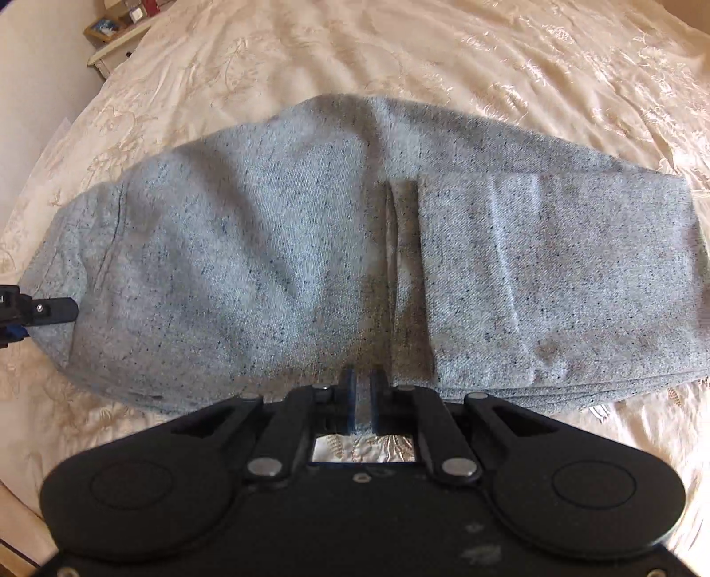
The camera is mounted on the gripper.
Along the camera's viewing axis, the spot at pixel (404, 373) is 17.9 cm out.
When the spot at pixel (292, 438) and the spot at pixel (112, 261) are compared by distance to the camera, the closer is the spot at pixel (292, 438).
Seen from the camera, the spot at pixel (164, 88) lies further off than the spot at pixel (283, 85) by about 5.1 cm.
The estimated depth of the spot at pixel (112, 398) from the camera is 19.2 cm.
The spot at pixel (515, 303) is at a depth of 18.9 cm.
